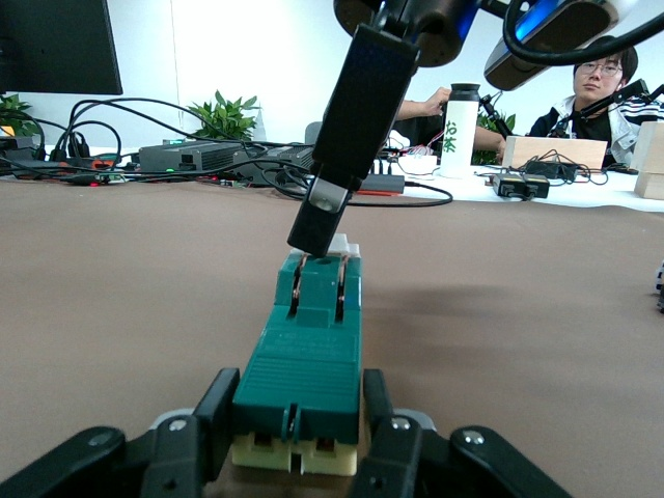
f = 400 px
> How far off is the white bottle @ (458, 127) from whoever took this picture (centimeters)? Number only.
92.4
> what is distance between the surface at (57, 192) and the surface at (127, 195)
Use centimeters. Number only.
10.6
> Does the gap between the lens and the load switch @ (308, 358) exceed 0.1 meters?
yes
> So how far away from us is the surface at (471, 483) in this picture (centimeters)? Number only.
10.1
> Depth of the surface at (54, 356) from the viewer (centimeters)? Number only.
20.6
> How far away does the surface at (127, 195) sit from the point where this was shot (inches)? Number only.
22.7
